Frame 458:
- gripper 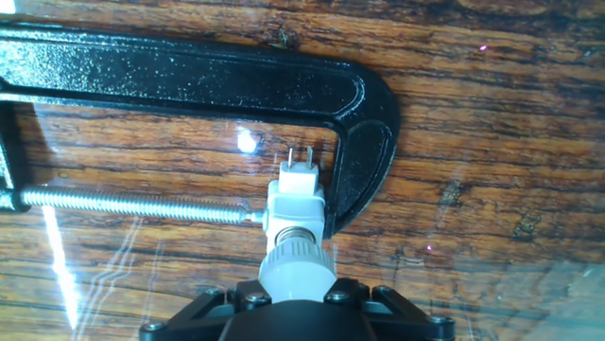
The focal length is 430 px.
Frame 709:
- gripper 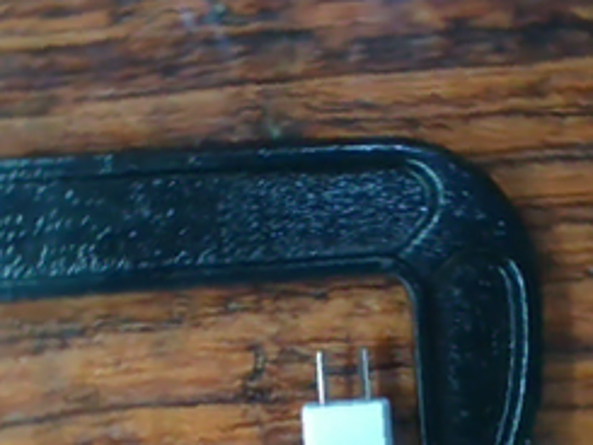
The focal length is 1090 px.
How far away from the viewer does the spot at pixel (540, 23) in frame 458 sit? 10.2 in
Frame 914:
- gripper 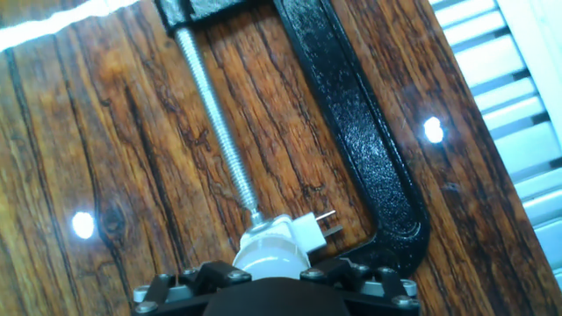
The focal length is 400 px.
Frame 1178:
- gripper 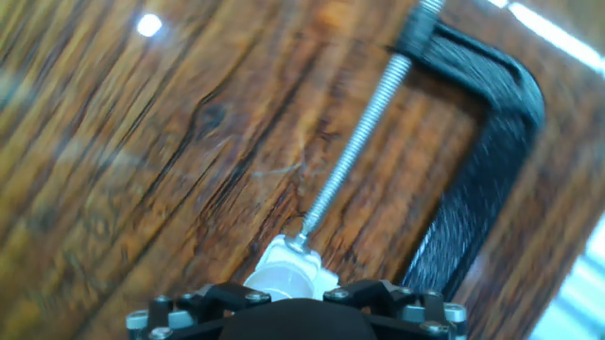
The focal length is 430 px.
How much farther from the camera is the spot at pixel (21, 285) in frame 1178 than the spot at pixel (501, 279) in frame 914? 2.1 in
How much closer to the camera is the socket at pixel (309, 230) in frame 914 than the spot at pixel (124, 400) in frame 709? 1.9 in
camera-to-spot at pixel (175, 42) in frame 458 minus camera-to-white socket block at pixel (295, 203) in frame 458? -2.0 in
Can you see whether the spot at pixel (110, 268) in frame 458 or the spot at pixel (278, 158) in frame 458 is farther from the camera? the spot at pixel (110, 268) in frame 458
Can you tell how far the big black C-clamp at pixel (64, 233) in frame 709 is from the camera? 14.0 in
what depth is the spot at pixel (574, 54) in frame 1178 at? 13.8 in
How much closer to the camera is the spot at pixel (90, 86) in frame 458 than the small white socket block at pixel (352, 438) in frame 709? 2.9 in
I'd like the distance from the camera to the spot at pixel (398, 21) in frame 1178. 14.1 in
